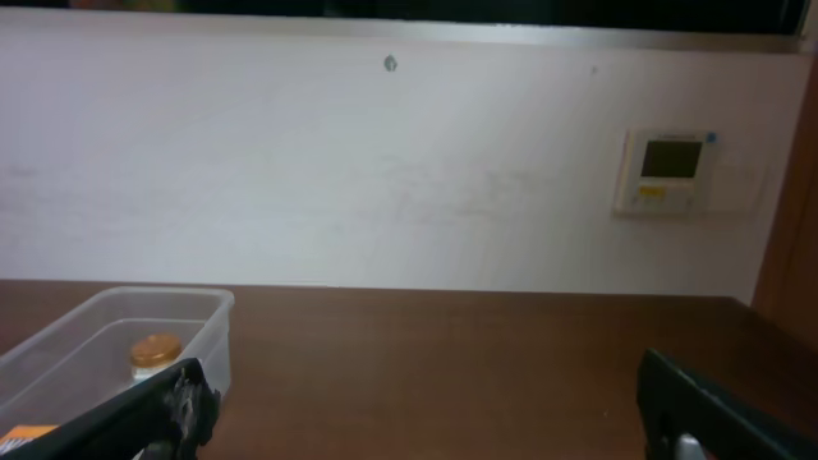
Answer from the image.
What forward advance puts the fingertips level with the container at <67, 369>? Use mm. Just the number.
198

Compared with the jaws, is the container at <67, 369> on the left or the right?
left

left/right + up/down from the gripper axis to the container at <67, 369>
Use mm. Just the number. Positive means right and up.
(-293, -187)

